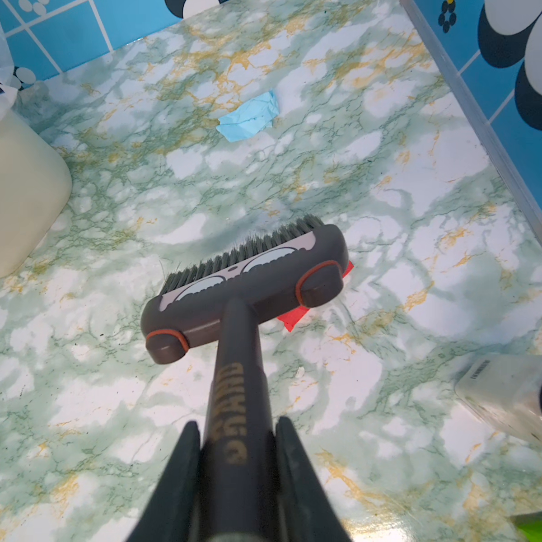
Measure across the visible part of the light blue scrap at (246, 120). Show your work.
Real size ≈ 7.3 cm
Edge pixels: (223, 135), (277, 102)
Apparent size = √((277 - 223)² + (135 - 102)²) = 63 px
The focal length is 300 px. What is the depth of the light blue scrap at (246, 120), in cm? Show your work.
Distance from the camera = focal length · real size / apparent size = 300 · 7.3 / 63 = 34.8 cm
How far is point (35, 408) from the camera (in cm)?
33.4
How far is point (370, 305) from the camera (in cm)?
29.3
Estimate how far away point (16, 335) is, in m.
0.36
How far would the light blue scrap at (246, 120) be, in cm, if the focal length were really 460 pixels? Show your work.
Distance from the camera = focal length · real size / apparent size = 460 · 7.3 / 63 = 53.3 cm
